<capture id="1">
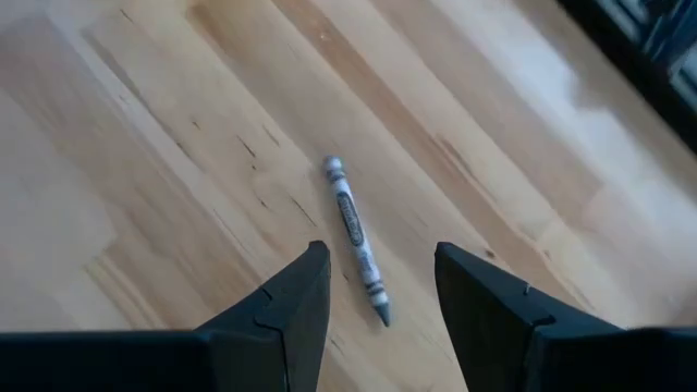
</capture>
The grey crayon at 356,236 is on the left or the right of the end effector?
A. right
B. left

B

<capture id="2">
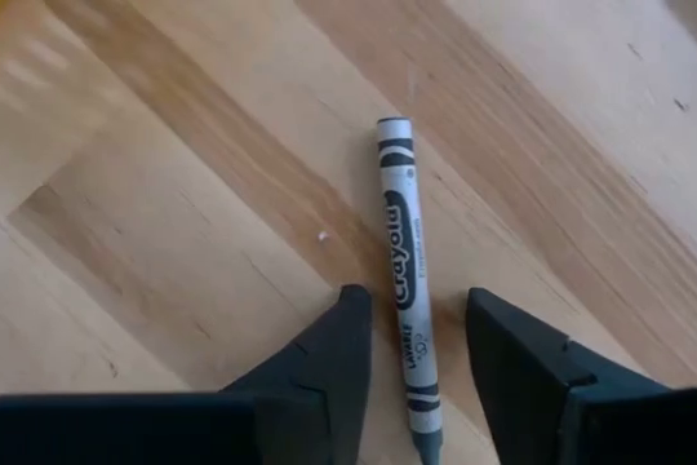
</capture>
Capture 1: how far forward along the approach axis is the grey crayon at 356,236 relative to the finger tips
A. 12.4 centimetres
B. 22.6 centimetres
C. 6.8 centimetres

C

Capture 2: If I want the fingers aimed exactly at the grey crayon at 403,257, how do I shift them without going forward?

Left 0.6 centimetres, up 1.5 centimetres

